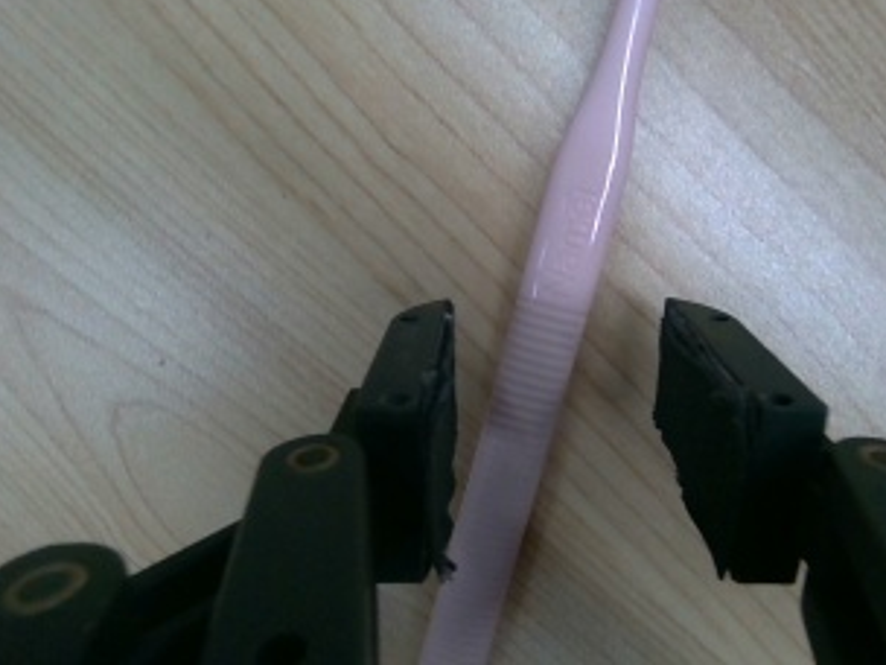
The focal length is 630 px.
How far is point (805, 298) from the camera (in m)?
0.12
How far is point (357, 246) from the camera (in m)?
0.12
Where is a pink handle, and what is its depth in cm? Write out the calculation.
Position in the image: (572, 228)
Endpoints: (517, 307), (584, 326)
Span in pixels = √((584 − 517)² + (326 − 307)²) = 70 px
Physical span ≈ 1.3 cm
Depth = focal length × physical span ÷ span in pixels = 630 × 1.3 ÷ 70 = 11.7 cm
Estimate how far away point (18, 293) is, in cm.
12.6
